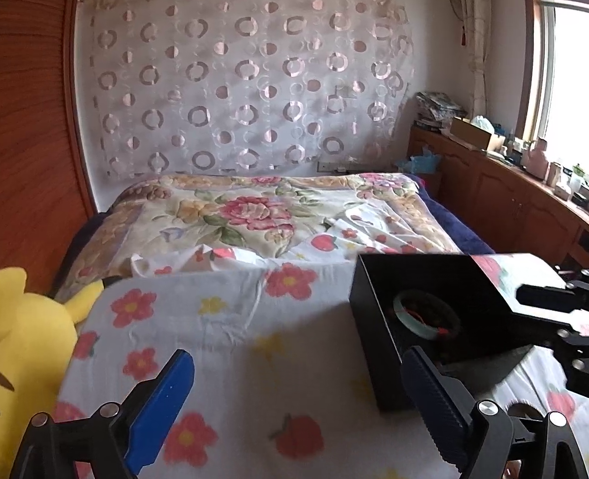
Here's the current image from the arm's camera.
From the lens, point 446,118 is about 173.1cm away.
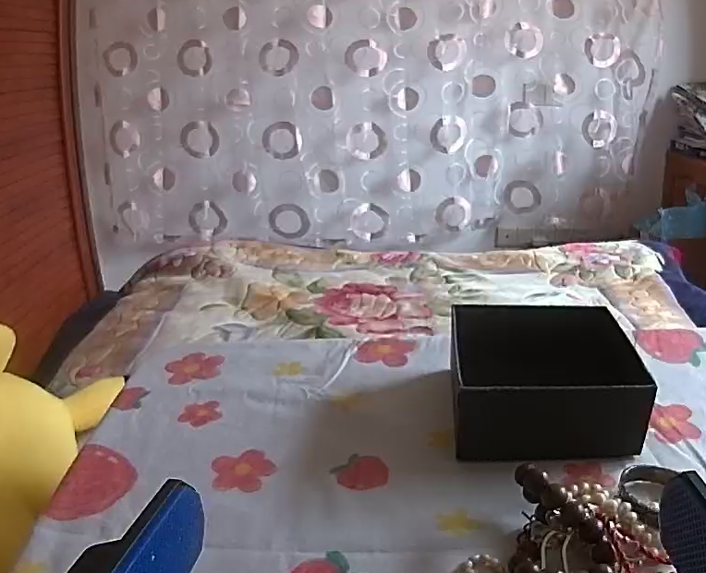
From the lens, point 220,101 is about 208.7cm away.
